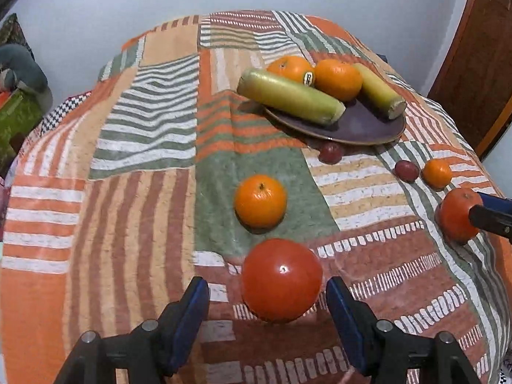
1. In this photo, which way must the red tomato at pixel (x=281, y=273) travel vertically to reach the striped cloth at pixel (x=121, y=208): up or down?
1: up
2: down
1
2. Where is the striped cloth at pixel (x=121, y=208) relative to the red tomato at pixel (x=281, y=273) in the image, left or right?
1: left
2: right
1
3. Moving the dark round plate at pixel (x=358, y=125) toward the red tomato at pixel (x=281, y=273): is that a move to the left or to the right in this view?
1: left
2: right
1
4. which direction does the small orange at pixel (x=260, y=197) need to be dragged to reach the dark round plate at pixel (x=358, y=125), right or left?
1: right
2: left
1
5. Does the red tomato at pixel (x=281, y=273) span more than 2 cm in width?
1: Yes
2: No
1
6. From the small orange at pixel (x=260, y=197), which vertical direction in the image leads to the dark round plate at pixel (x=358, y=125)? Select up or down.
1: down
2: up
2
